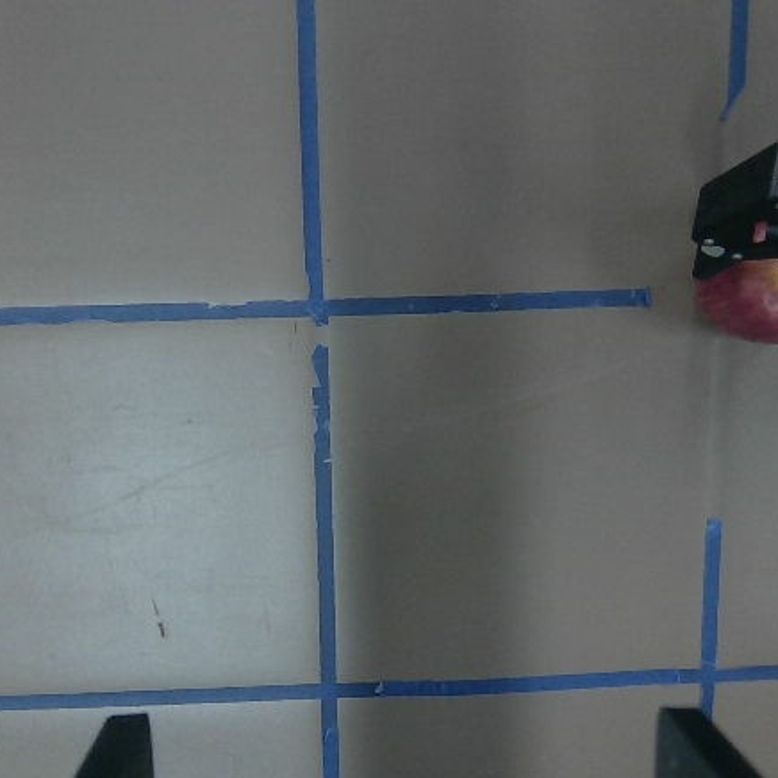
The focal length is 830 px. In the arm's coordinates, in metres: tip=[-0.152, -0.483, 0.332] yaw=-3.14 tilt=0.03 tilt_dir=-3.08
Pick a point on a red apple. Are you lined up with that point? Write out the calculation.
Red apple: at (771, 302)
Where the gripper would land: (342, 464)
Offset right in the image ≈ 0.219 m
Offset up in the image ≈ 0.090 m
Image right, in the arm's axes = (cos(yaw), sin(yaw)) = (cos(-3.14), sin(-3.14)) = (-1.000, -0.002)
Image up, in the arm's axes = (-sin(yaw), cos(yaw)) = (0.002, -1.000)
Move = offset right * image right + offset up * image up = 0.219 * (-1.000, -0.002) + 0.090 * (0.002, -1.000) = (-0.219, -0.090) m
Target = tip + move = (-0.152, -0.483) + (-0.219, -0.090) = (-0.371, -0.573) m
Distance to move = sqrt((-0.219)^2 + (-0.090)^2) = 0.237 m
Lined up (within 0.02 m)? 0.237 >= 0.02, so no
